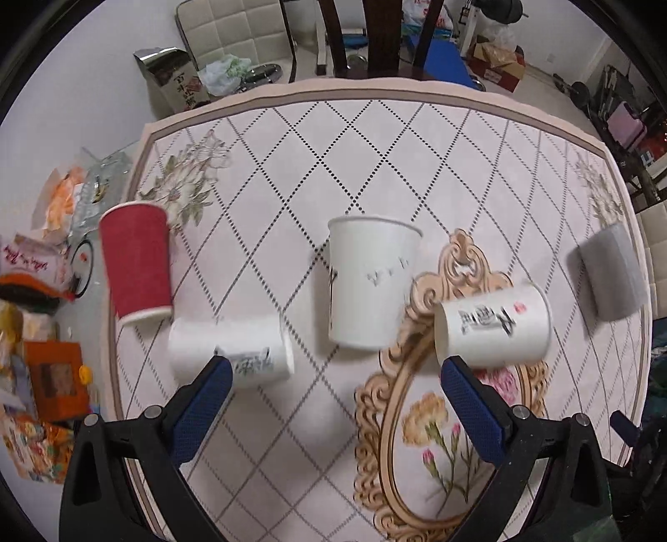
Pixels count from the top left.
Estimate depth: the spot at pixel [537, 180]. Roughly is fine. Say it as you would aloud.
Two hundred thirty-four millimetres.
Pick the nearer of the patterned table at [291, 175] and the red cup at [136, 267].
The red cup.
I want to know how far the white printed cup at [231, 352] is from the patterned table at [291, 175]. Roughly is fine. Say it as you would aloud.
One hundred eighty-five millimetres.
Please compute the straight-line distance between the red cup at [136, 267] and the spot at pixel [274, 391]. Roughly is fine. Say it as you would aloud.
One hundred seventy-four millimetres.
